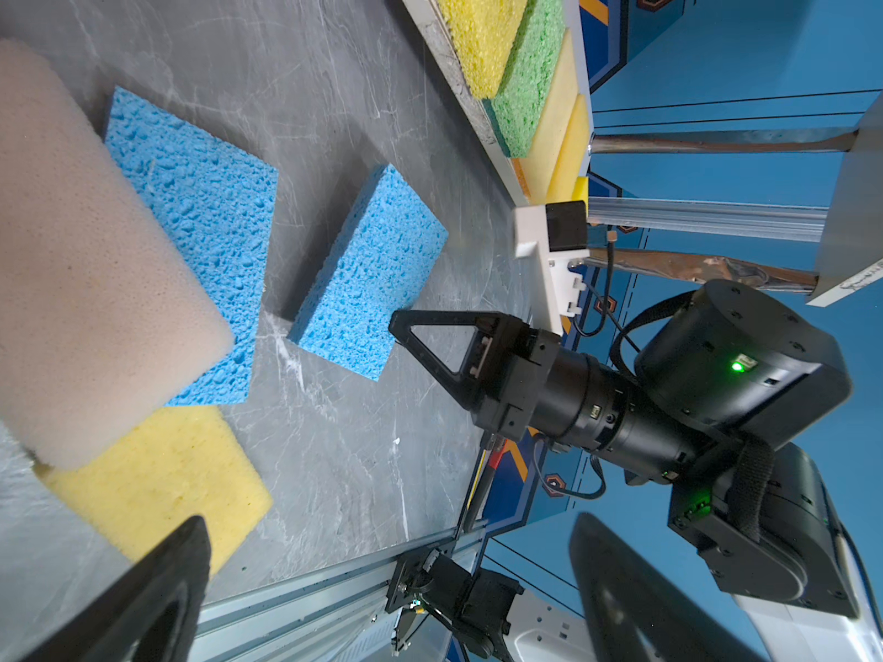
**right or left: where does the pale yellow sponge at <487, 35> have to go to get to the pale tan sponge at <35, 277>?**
Left

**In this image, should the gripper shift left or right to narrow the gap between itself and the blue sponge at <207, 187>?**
Left

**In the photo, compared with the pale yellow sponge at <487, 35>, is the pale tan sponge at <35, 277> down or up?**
Down

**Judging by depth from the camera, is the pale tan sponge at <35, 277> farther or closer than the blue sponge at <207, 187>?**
Closer

